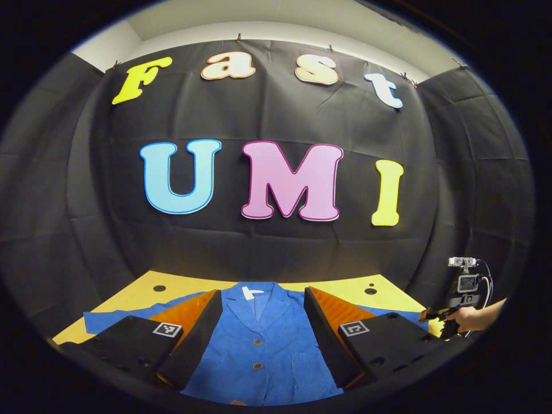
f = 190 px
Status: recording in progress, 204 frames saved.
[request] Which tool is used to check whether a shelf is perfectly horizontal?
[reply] A spirit level
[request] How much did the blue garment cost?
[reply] The photo can't tell us what the garment cost.
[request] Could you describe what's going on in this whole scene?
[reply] A blue buttoned shirt lies spread out on a yellow table, with the dark and orange jaws of a gripper in front of it. Behind it, a black curtain carries big colourful letters spelling "Fast UMI". At the right, a hand is holding a device with a small camera on top.
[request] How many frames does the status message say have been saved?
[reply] It says 204 frames have been saved.
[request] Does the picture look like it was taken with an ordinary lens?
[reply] No, it has the curved, round-edged look of a fisheye lens, with dark corners.
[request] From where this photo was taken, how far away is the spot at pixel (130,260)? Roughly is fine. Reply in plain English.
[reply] 65 centimeters, roughly.
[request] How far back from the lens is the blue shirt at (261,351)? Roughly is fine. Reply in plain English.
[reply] About 29 centimeters from the camera.
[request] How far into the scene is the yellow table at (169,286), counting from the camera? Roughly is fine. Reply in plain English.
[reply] 58 centimeters.
